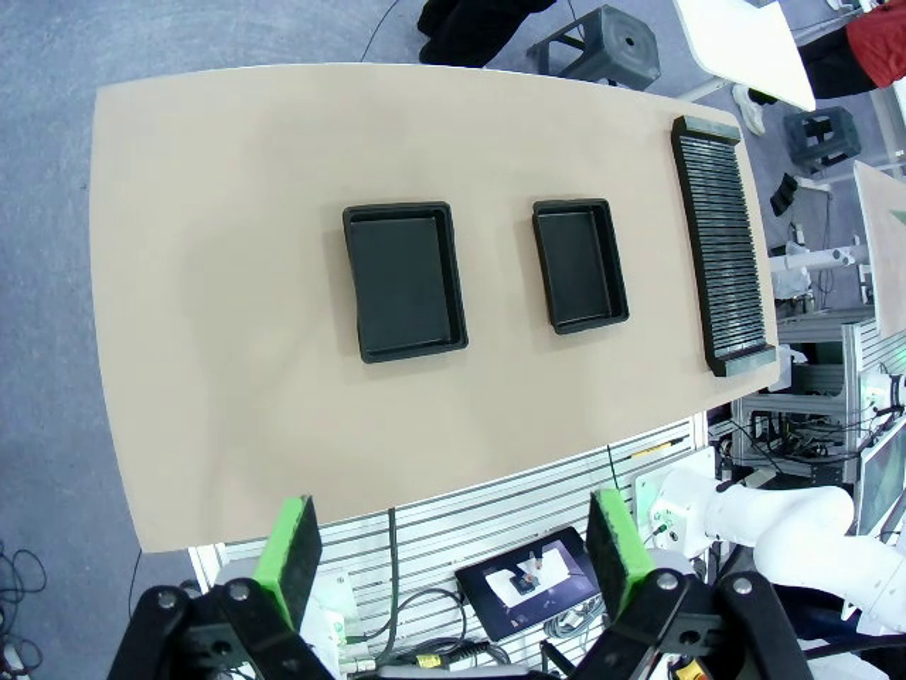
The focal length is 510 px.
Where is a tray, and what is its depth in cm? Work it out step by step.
Position in the image: (401, 248)
Endpoints: (395, 204), (415, 356)
Size in pixels = √((415 − 395)² + (356 − 204)²) = 153 px
Real size ≈ 18.9 cm
Depth = focal length × real size / size in pixels = 510 × 18.9 / 153 = 63.0 cm
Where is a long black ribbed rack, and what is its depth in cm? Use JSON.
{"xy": [738, 347], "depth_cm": 86.5}
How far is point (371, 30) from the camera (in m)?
1.499
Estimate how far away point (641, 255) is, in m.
0.798
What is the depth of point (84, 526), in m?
1.166
